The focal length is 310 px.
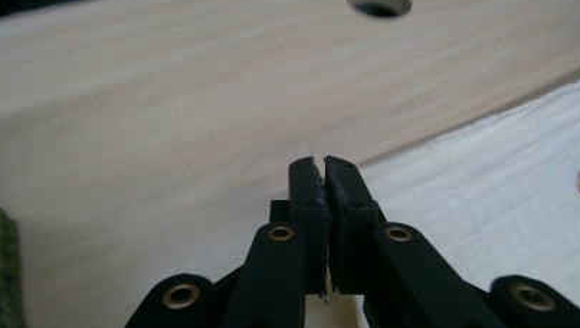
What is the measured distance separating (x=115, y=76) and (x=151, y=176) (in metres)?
0.075

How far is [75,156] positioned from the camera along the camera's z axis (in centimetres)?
15.5

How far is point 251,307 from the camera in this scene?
0.052 meters

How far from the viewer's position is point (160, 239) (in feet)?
0.445

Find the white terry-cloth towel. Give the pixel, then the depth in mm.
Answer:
(505, 207), 150 mm

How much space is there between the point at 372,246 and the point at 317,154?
0.091 m

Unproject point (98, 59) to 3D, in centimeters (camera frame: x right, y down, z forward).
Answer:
(-11.7, -6.4, 18.9)

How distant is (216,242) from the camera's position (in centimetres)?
13.6

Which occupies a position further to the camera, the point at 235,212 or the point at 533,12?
the point at 533,12

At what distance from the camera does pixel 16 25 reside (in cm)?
20.2

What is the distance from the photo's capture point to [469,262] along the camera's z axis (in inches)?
5.33

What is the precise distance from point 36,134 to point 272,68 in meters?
0.132

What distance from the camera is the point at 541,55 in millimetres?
209

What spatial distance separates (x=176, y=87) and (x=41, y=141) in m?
0.073

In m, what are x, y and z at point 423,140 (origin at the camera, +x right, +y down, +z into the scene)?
(0.073, -0.013, 0.168)

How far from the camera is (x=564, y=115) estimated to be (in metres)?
0.182

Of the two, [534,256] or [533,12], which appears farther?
[533,12]
